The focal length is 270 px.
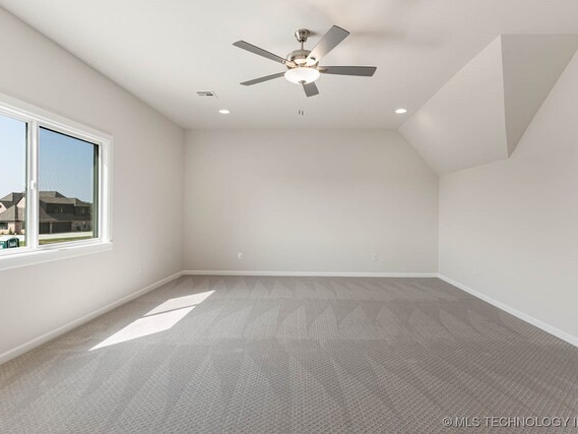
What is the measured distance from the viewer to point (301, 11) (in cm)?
216

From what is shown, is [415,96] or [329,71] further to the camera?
[415,96]

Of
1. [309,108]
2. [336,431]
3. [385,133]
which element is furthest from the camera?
[385,133]

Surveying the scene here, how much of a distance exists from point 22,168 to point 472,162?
5552mm

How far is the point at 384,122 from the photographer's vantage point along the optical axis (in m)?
4.81

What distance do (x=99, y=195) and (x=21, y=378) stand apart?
205 cm

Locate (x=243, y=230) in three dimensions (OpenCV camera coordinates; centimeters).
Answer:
(-89, 26, 540)

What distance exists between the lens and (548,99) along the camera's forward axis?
2681mm

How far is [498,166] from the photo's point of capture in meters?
3.59

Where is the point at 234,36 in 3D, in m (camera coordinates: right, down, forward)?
(-0.50, -1.68, 2.51)

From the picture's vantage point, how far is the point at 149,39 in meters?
2.58

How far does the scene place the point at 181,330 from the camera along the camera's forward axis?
2927 mm

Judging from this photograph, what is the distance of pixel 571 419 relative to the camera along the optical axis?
1623 millimetres

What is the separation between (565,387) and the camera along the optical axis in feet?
6.26

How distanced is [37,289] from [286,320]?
2.45 meters

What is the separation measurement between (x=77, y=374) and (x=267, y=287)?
2695 mm

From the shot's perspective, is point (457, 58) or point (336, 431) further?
point (457, 58)

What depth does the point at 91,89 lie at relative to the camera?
3188 mm

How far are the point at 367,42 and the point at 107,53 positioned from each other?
2.64 metres

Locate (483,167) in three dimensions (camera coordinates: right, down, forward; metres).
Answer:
(2.95, -0.75, 3.91)

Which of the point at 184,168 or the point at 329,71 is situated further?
the point at 184,168

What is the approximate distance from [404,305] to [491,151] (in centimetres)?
243

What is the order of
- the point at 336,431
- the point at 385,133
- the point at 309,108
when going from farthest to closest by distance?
the point at 385,133, the point at 309,108, the point at 336,431
